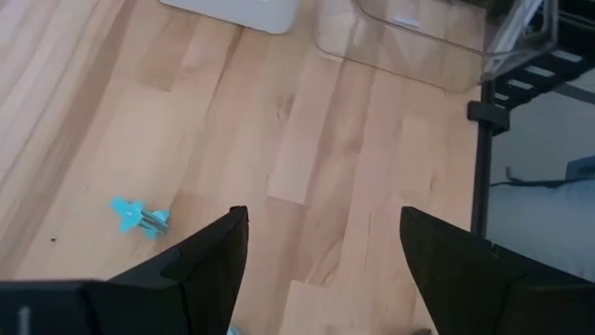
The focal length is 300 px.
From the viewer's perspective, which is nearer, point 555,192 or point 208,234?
point 208,234

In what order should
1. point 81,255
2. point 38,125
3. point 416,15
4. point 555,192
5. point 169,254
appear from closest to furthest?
point 169,254
point 81,255
point 38,125
point 416,15
point 555,192

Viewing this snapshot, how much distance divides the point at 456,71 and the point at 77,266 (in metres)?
0.46

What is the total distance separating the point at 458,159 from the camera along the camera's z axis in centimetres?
37.8

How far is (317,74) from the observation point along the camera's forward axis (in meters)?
0.38

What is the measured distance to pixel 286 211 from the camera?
0.33 m

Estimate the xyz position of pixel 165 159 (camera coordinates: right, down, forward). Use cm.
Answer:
(-14.5, -1.2, 32.3)

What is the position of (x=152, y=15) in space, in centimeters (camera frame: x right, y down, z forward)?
(-18.0, -18.9, 36.3)

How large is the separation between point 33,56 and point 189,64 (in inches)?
6.50

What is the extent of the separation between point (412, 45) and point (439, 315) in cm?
31.6

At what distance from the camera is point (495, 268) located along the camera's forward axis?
0.06m

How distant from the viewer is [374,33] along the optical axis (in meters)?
0.33

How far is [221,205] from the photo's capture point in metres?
0.32

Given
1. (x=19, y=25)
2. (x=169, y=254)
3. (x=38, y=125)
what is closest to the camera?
(x=169, y=254)

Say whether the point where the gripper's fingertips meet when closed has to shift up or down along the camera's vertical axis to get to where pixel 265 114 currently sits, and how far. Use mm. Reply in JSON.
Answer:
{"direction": "up", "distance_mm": 84}

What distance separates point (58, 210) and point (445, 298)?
353 mm

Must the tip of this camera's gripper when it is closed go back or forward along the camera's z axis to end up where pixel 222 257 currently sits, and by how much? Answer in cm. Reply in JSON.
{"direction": "back", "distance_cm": 3.1}

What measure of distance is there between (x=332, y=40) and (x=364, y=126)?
11.9cm

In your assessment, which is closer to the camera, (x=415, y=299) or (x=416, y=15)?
(x=415, y=299)

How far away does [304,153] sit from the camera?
349 mm

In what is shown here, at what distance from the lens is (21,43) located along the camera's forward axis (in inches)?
13.03

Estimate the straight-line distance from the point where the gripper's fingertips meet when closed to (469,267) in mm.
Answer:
49

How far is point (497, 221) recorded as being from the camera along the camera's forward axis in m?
0.66

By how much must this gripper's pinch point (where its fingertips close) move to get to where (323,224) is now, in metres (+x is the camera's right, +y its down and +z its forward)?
(0.015, 0.040, 0.222)

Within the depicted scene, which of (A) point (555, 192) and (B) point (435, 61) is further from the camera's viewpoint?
(A) point (555, 192)

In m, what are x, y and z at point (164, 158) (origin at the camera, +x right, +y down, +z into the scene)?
(-0.146, -0.013, 0.324)

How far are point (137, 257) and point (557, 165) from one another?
926mm
